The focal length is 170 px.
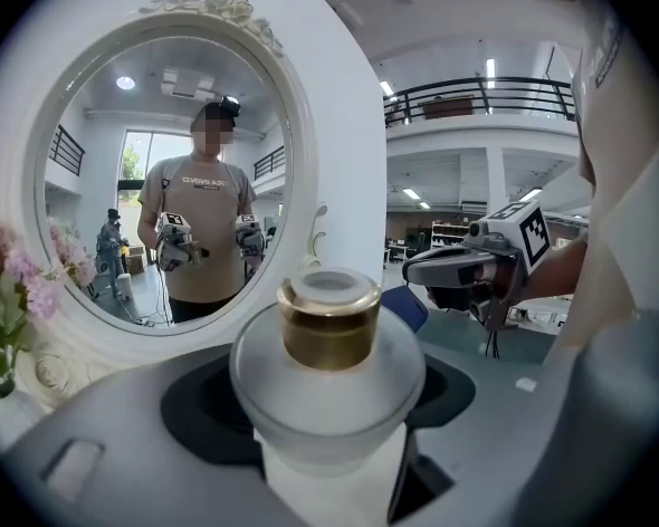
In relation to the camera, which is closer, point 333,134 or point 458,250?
point 458,250

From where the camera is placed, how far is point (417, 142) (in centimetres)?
205.1

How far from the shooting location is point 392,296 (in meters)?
0.862

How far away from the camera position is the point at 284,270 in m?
0.314

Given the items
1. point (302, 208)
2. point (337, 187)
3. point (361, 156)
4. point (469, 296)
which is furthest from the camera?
point (361, 156)

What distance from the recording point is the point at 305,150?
0.991 ft

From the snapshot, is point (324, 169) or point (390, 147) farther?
point (390, 147)

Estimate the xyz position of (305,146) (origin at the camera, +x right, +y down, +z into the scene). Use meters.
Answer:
(-0.047, -0.238, 0.300)

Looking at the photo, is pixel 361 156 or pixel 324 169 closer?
pixel 324 169

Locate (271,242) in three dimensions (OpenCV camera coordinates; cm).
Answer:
(-11.3, -4.1, 31.9)

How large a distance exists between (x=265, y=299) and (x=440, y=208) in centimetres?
573.2

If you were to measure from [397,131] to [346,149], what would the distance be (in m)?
2.508

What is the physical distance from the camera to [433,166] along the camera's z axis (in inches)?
111.23

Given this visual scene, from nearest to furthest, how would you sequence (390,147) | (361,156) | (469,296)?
(469,296)
(361,156)
(390,147)

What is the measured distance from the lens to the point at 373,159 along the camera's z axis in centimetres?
67.7

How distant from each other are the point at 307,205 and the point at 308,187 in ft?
0.130

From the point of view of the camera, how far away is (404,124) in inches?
79.46

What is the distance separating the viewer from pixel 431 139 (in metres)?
1.907

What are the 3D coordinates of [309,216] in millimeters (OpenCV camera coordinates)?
(-40, -99, 342)

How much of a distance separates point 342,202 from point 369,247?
279 mm

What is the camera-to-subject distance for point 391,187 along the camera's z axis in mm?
3989

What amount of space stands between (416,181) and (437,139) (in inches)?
74.72

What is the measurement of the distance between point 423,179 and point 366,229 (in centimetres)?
393.6
